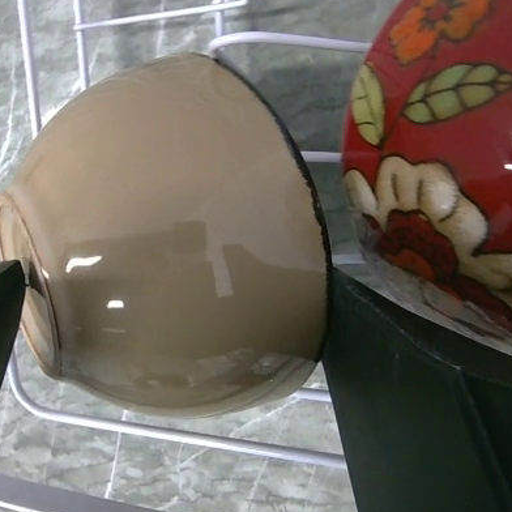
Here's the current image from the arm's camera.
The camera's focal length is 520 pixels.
Would the gripper have to move left or right to meet the red floral bowl at (466, 141)? right
Please estimate the fingertips' distance from the beige bowl at (160, 214). Answer in inches. Just the number. 1.5
